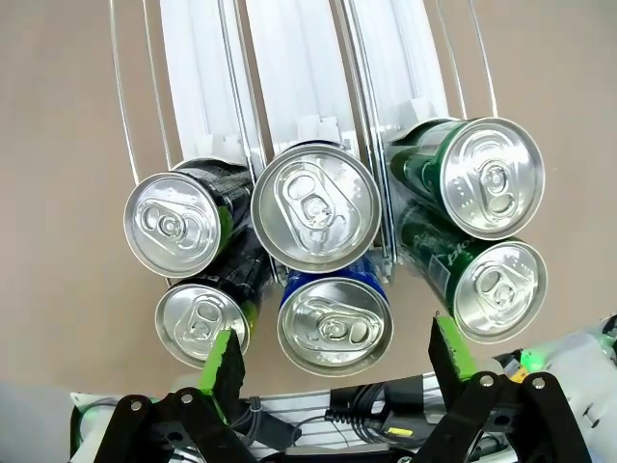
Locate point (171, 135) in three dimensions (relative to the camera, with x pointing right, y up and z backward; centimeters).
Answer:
(-11.4, 8.4, -26.8)

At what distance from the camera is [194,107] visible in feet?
0.839

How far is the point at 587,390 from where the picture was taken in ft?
1.189

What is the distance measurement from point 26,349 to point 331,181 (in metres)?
0.481

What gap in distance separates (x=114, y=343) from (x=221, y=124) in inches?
10.19

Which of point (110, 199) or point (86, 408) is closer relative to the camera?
point (110, 199)

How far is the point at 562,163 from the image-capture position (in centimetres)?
25.9

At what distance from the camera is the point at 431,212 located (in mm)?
202

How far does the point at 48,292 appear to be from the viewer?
318 mm

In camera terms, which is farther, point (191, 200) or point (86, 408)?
point (86, 408)

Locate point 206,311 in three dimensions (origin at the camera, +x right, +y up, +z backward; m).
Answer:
(-0.051, -0.038, -0.169)

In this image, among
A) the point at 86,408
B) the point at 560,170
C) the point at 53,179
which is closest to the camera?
the point at 560,170

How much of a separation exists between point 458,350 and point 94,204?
12.49 inches

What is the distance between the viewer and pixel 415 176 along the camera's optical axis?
0.173 m

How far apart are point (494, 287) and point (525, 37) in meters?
0.247

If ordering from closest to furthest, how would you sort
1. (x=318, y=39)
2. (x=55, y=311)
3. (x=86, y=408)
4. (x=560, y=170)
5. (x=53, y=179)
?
(x=318, y=39) → (x=560, y=170) → (x=53, y=179) → (x=55, y=311) → (x=86, y=408)

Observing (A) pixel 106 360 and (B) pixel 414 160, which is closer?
(B) pixel 414 160

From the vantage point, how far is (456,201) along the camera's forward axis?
0.133m

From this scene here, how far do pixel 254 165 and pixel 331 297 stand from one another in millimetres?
152

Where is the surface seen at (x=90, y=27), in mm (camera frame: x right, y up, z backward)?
(-206, 198, -242)

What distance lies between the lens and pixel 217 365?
0.122 m

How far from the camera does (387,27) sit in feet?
0.770

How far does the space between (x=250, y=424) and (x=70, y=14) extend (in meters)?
0.605
